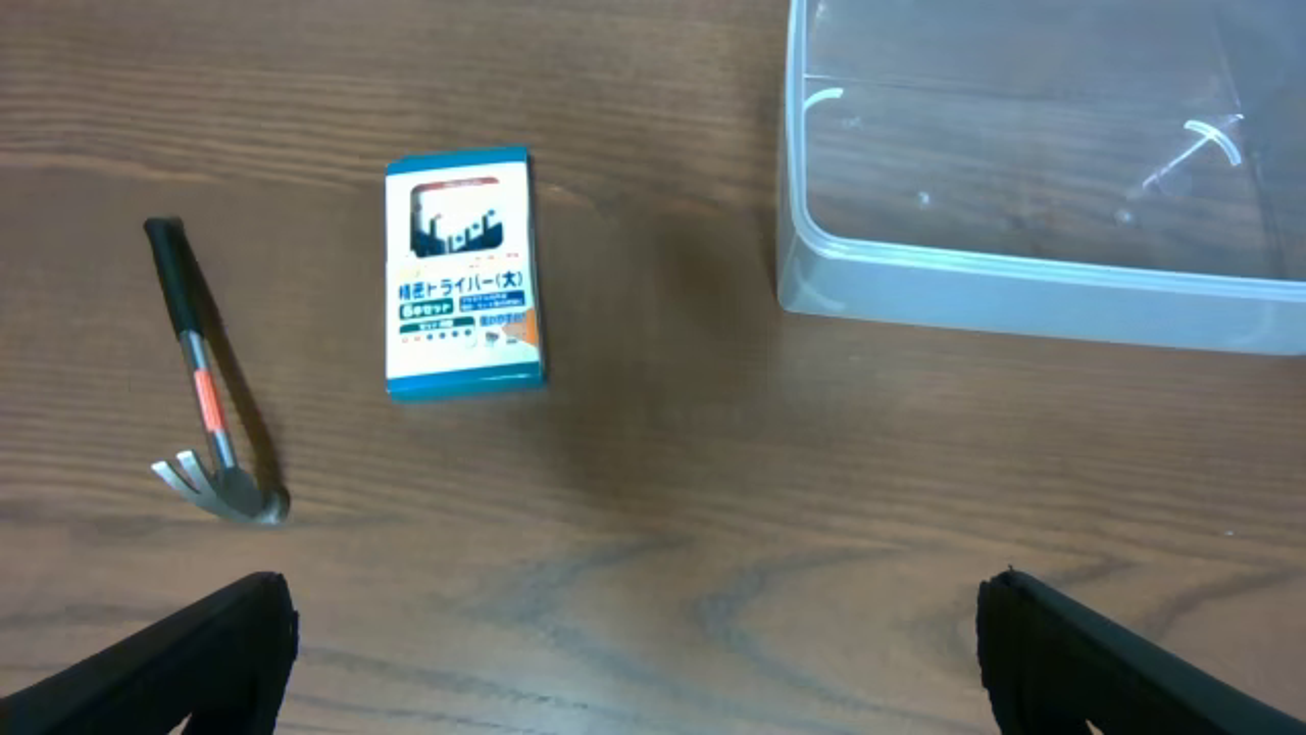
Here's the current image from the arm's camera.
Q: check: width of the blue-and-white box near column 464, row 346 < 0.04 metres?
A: no
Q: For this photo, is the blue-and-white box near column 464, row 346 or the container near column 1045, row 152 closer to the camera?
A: blue-and-white box
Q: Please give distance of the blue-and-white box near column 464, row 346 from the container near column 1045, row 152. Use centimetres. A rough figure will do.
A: 36
